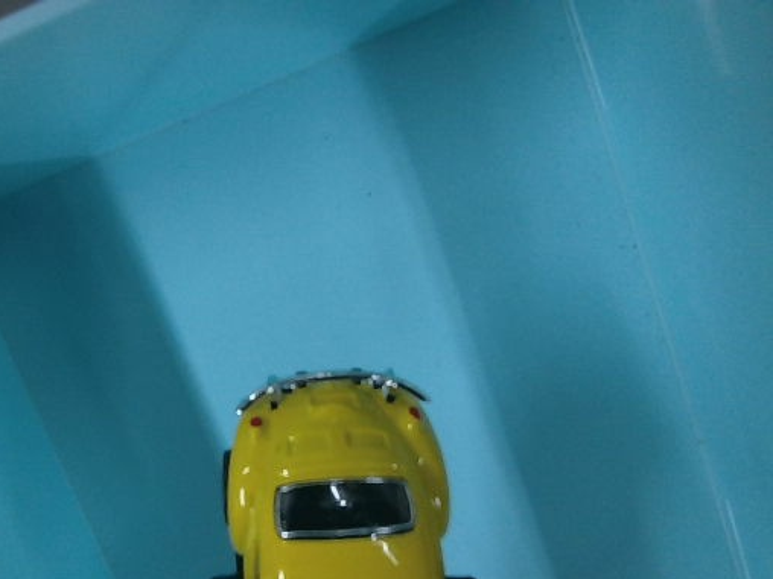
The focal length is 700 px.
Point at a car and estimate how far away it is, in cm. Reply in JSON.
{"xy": [335, 479], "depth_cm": 13.4}
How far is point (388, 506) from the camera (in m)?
0.133
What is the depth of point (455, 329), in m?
0.246
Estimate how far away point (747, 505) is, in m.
0.253
